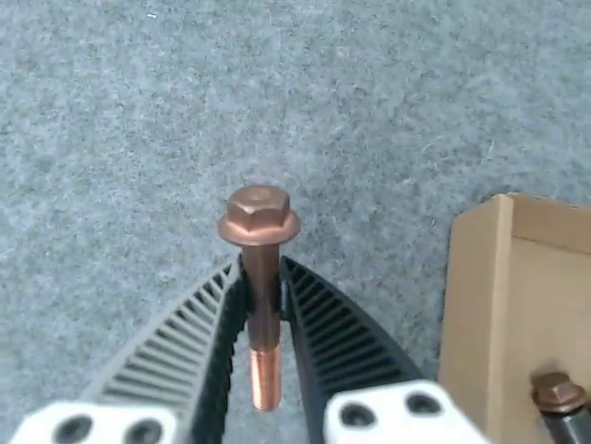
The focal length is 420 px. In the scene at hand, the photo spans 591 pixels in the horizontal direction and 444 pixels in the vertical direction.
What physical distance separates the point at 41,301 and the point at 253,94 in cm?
15.4

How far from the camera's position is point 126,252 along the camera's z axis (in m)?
0.218

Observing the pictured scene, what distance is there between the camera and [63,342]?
0.208m

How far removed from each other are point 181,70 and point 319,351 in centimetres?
19.4

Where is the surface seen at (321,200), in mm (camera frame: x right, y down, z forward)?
(19, -11, 236)

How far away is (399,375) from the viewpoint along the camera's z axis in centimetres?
8.3

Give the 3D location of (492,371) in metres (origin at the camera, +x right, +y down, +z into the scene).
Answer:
(0.082, 0.061, 0.169)

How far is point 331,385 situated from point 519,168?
9.01 inches

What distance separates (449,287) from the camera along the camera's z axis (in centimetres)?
22.6

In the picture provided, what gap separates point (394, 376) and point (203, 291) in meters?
0.051

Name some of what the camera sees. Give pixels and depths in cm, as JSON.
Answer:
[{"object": "grey worktop", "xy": [138, 111], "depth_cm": 22.8}, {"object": "cardboard box", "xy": [480, 296], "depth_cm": 18.9}, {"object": "copper bolt", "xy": [261, 305], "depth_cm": 12.3}]

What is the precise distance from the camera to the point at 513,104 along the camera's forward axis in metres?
0.263

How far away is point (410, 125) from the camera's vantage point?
0.250 meters

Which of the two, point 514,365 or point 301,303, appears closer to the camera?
point 301,303

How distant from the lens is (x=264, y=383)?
146mm

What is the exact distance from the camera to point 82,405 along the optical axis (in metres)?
0.073

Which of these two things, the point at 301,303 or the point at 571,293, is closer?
the point at 301,303

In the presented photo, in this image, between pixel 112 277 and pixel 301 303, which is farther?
pixel 112 277
